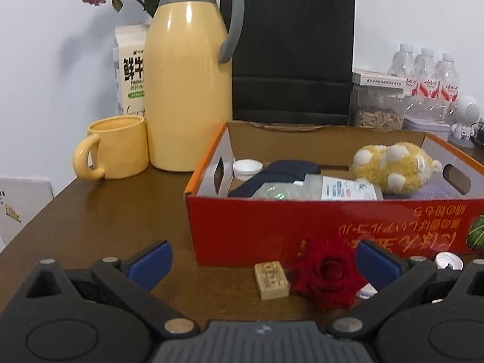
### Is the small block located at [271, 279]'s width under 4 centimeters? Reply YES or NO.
YES.

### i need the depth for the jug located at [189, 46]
35.7 centimeters.

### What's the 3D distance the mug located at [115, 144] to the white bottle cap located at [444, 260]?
43.0 centimeters.

